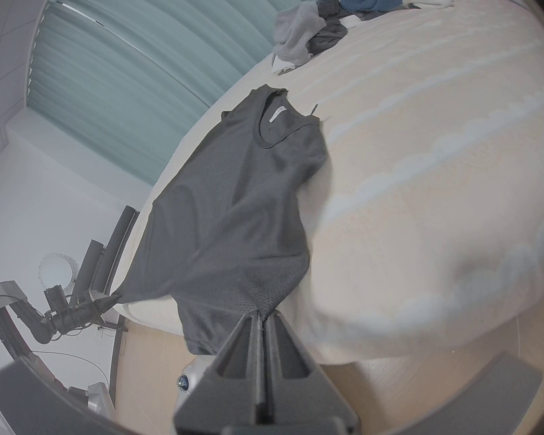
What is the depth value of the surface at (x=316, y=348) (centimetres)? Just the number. 9
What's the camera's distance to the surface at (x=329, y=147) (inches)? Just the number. 6
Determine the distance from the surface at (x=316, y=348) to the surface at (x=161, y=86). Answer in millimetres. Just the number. 2099
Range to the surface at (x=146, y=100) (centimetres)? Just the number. 133
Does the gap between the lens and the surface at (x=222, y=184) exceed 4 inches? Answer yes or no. yes
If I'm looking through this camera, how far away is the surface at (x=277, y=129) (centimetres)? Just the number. 21
